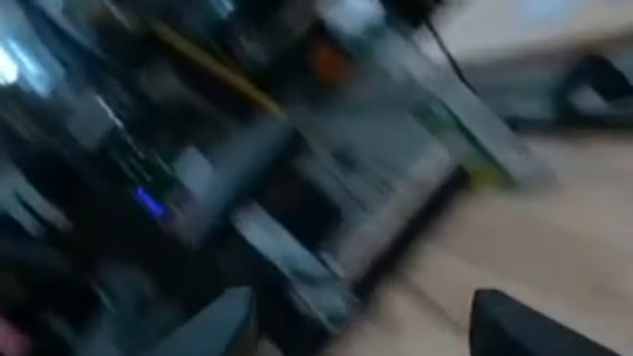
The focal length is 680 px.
what is distance of the spot at pixel (579, 200) to the camera
A) 44.9 cm
B) 62.9 cm
C) 123.4 cm
D) 88.1 cm
B) 62.9 cm
What is the depth value of the spot at pixel (573, 225)?
A) 7.3 cm
B) 14.8 cm
C) 60.9 cm
D) 30.1 cm
C) 60.9 cm
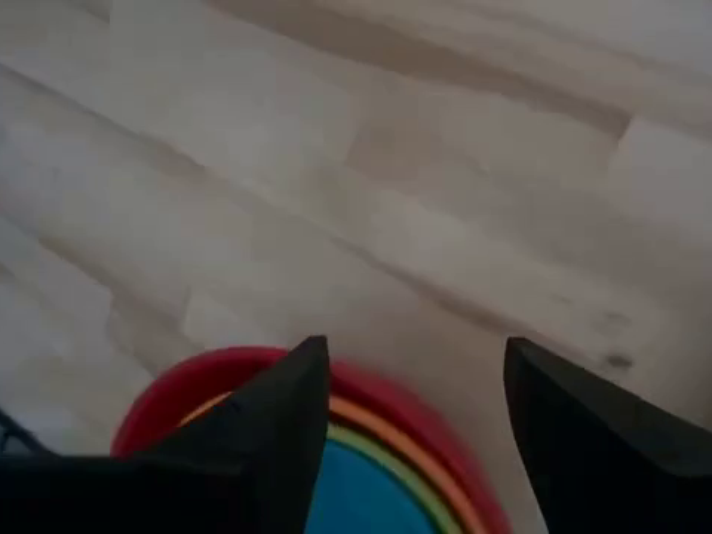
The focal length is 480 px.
what is distance of the spot at pixel (46, 306) to the camera
A) 71.2 cm
B) 46.8 cm
B) 46.8 cm
What is the depth value of the spot at pixel (690, 155)?
A) 24.6 cm
B) 14.6 cm
A) 24.6 cm
